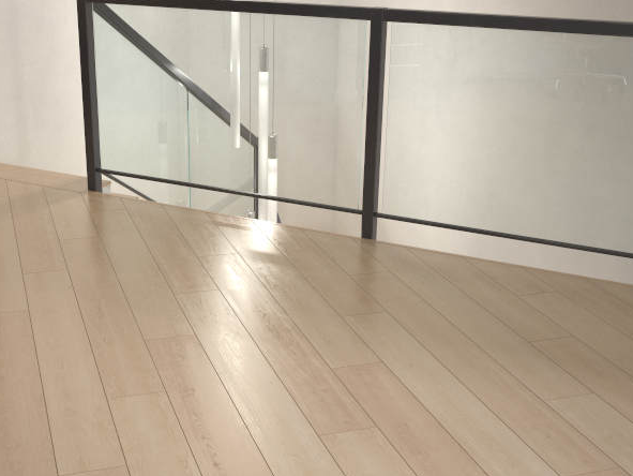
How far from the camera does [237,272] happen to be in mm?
3834

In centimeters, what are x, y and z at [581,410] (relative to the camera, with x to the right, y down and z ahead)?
(78, 51, 286)

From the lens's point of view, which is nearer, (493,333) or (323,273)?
(493,333)

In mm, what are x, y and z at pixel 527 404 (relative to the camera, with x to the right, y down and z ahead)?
(630, 499, 2876)

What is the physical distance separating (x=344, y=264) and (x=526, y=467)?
156 cm

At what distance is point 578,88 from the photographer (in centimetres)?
372

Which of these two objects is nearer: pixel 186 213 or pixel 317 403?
pixel 317 403

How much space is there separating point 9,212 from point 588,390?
112 inches

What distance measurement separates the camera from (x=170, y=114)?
4.56 m

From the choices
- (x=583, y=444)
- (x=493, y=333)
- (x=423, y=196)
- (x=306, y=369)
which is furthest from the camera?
(x=423, y=196)

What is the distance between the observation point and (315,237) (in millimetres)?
4270

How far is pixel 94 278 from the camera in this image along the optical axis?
3.74m

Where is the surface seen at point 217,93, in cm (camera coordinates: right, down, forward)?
(-46, -67, 441)

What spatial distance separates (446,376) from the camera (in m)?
3.03

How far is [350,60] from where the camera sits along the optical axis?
161 inches

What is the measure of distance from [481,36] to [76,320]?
6.29ft

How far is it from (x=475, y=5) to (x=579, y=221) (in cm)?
215

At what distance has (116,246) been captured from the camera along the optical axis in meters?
4.10

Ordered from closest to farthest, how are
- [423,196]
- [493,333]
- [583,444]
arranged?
[583,444] → [493,333] → [423,196]

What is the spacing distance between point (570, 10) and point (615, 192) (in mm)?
1341

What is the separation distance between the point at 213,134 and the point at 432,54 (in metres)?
1.14

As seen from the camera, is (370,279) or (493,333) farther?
(370,279)

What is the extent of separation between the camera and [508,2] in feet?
17.2
